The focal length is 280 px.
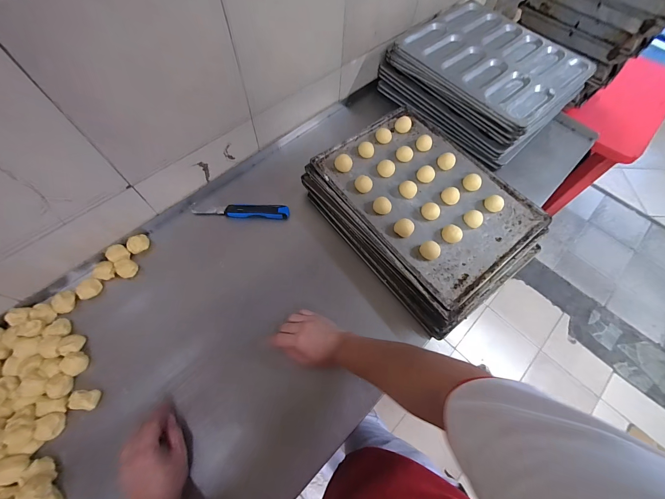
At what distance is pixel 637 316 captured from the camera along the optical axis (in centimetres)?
153.7

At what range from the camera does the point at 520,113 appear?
66.7cm

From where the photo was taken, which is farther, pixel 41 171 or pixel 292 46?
pixel 292 46

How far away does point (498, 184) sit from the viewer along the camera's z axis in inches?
26.36

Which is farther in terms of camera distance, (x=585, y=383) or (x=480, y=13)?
(x=585, y=383)

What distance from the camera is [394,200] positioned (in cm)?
64.0

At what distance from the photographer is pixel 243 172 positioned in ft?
2.44

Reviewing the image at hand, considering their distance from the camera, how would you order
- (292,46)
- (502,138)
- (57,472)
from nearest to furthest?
(57,472)
(292,46)
(502,138)

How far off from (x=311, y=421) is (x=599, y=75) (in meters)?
1.51

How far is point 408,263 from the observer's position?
567 millimetres

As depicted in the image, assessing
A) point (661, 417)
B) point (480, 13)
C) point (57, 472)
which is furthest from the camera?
point (661, 417)

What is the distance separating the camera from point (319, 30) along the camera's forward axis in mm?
655

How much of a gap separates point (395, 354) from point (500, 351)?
4.247 ft

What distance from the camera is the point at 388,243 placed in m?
0.58

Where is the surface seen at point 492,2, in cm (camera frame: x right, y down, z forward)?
(62.2, -96.1, 109.5)

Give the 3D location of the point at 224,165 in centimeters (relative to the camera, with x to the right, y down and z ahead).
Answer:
(-27.0, -21.1, 70.3)

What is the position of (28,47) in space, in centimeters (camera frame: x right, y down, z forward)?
(-39.7, -26.3, 36.7)

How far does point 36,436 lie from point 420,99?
113.1cm

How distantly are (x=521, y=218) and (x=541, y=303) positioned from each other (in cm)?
113.2

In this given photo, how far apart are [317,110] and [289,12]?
10.01 inches

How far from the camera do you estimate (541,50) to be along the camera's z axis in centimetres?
77.0

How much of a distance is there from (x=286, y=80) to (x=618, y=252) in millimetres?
2164

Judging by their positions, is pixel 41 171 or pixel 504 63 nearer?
pixel 41 171
